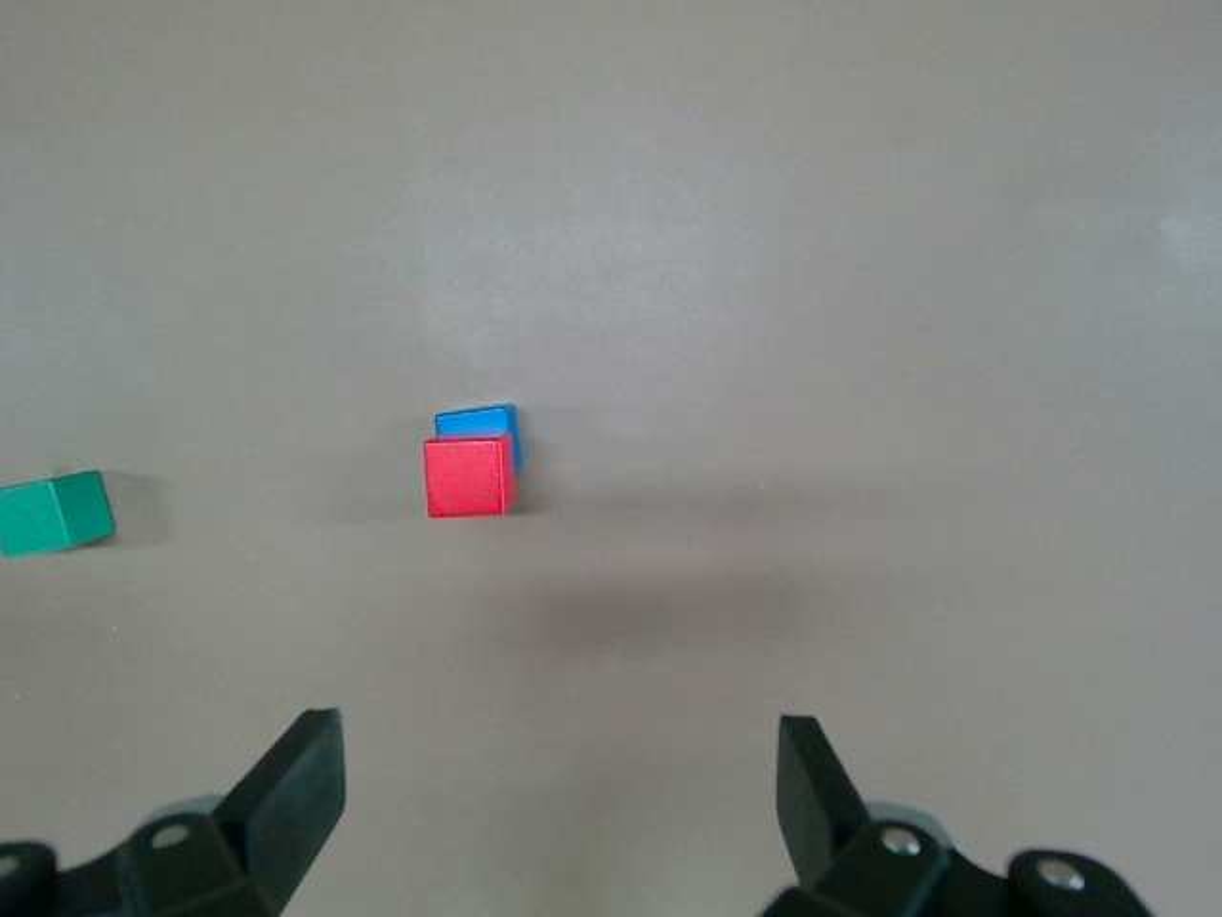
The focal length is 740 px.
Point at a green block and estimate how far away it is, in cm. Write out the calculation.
Location: (58, 514)
Edges: (46, 481), (60, 548)
Span in pixels = √((60 - 46)² + (548 - 481)²) = 68 px
True span ≈ 4.9 cm
Depth = focal length × true span / span in pixels = 740 × 4.9 / 68 = 53.3 cm
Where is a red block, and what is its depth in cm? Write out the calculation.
Location: (468, 469)
Edges: (468, 435), (470, 514)
Span in pixels = √((470 - 468)² + (514 - 435)²) = 79 px
True span ≈ 4.9 cm
Depth = focal length × true span / span in pixels = 740 × 4.9 / 79 = 45.9 cm
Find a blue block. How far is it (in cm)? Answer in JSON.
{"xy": [499, 419], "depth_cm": 51.3}
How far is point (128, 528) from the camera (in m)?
0.567
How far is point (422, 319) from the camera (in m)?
0.548
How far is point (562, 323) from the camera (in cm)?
54.8
